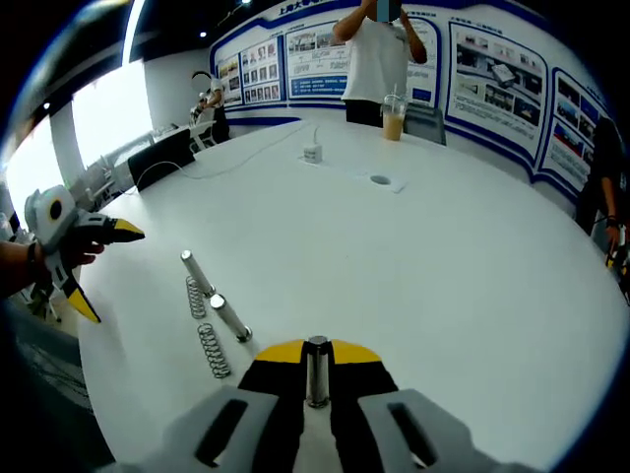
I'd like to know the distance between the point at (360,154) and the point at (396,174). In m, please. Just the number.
0.147
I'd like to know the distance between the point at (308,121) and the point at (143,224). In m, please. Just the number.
0.935
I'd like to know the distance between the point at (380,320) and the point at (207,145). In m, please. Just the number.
2.459
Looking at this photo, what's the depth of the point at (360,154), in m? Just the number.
0.516
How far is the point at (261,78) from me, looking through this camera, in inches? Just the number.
92.8
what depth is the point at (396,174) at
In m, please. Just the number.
0.414
